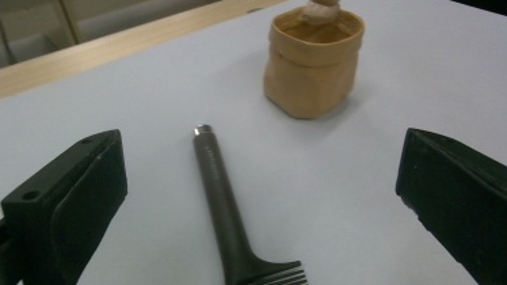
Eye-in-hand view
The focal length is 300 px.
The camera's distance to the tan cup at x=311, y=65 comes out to 22.4 centimeters.
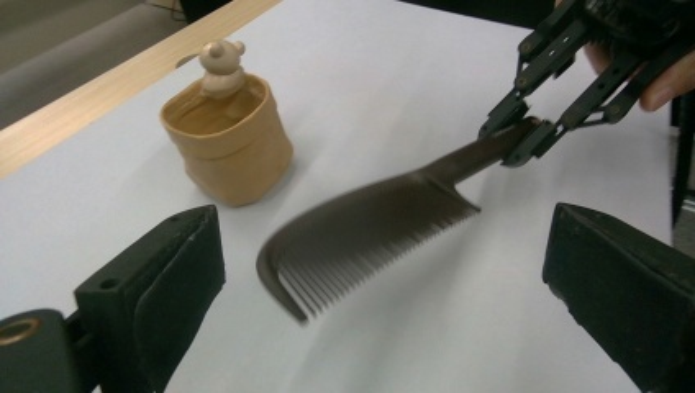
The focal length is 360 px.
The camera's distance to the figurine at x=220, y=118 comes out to 28.1 centimeters.
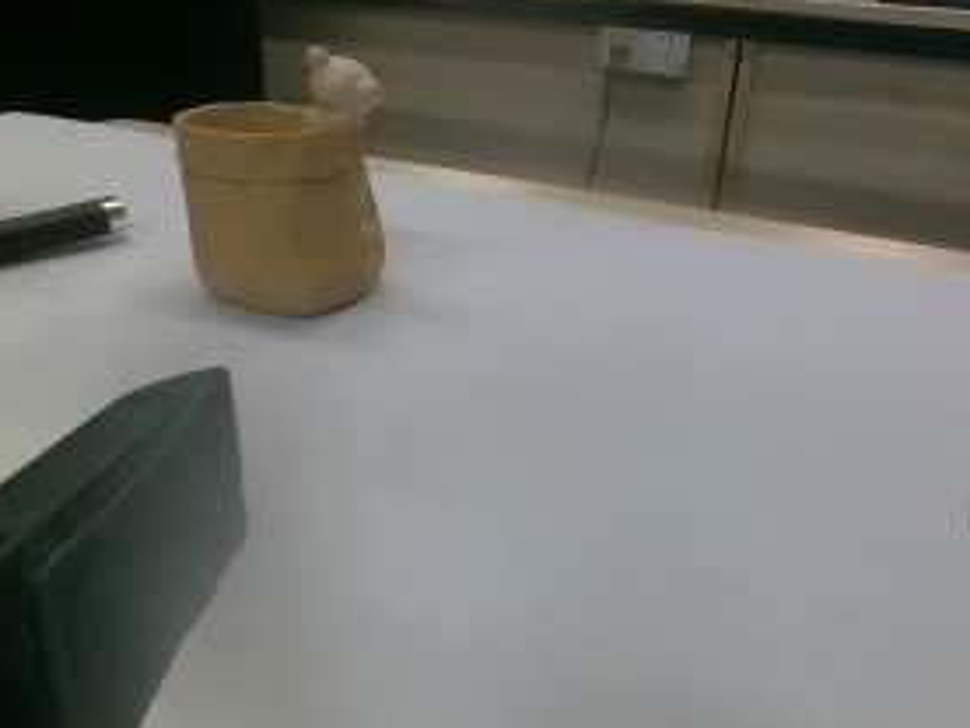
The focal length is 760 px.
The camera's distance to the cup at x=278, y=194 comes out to 30.2 centimeters.
